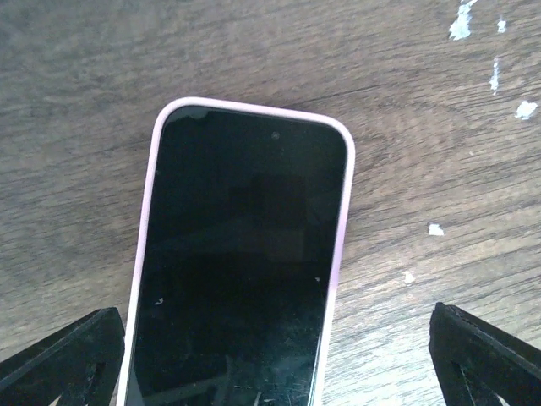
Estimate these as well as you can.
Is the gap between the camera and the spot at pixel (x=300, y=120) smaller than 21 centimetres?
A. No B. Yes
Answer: B. Yes
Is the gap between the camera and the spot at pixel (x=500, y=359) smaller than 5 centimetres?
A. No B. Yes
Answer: A. No
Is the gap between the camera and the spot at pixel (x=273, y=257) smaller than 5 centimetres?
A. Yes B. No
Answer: B. No
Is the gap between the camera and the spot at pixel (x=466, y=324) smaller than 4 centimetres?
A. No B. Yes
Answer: A. No
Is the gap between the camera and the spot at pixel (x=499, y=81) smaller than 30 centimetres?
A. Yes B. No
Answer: A. Yes
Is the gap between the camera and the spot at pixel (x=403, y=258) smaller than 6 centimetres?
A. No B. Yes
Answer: A. No
